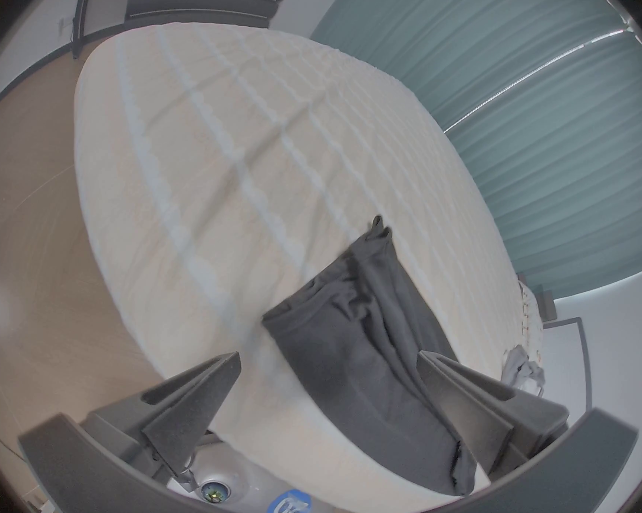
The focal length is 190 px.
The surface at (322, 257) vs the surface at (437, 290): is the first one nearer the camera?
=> yes
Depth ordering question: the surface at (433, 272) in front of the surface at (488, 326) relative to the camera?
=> yes
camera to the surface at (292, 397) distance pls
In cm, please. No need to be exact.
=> 13 centimeters
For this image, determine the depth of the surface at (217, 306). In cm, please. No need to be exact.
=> 13 centimeters
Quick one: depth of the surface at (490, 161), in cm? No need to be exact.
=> 101 centimeters
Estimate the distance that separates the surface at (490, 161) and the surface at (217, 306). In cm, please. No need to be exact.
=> 173 centimeters
